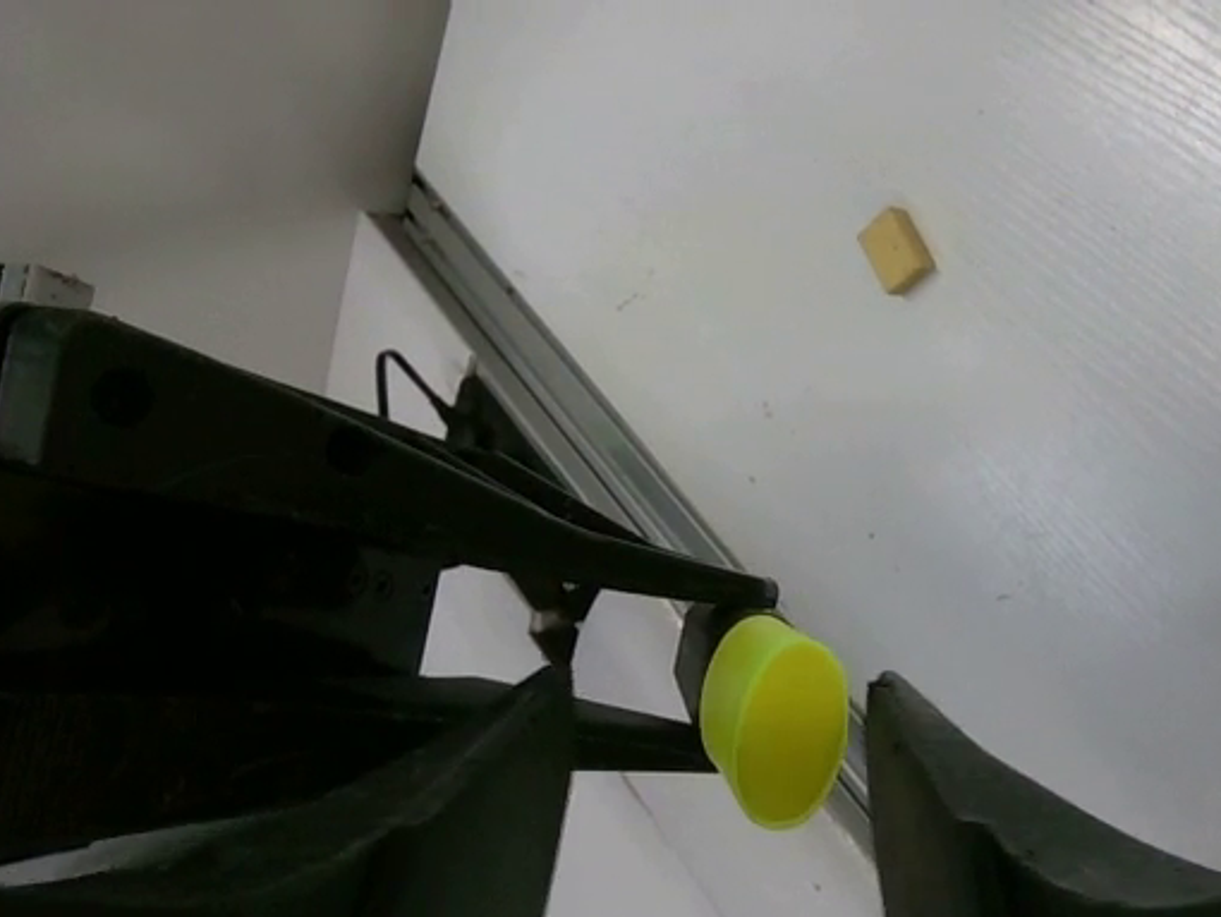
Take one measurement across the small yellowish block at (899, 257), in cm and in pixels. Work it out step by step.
Actual size: about 3.5 cm
Opposite edges: (879, 215), (913, 284)
Size in the image = sqrt((913 - 879)^2 + (284 - 215)^2) = 77 px
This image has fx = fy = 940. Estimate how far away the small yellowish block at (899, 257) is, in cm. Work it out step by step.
Depth = focal length * actual size / size in the image = 940 * 3.5 / 77 = 42.7 cm
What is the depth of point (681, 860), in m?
0.64
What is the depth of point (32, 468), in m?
0.12
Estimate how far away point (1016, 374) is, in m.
0.40
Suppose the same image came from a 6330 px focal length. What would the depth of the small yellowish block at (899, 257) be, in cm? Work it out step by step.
Depth = focal length * actual size / size in the image = 6330 * 3.5 / 77 = 287.7 cm
